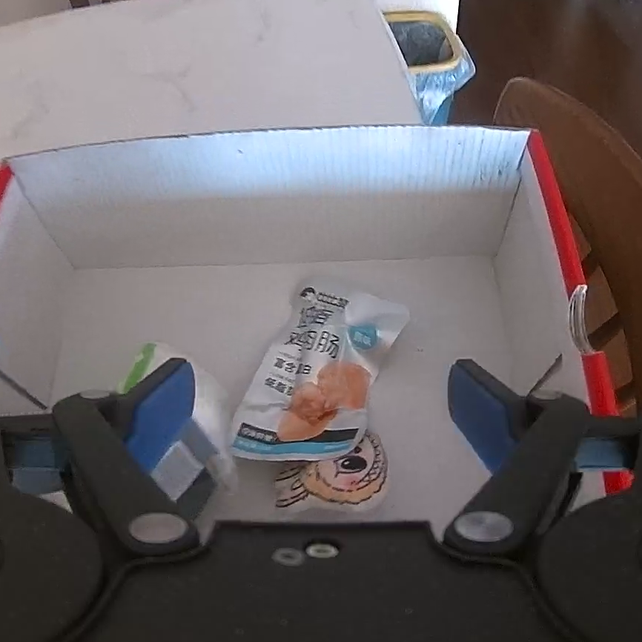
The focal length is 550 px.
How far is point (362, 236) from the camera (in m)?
0.312
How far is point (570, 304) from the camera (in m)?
0.199
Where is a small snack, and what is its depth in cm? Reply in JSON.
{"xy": [304, 408], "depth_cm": 26.9}
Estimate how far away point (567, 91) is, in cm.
156.6
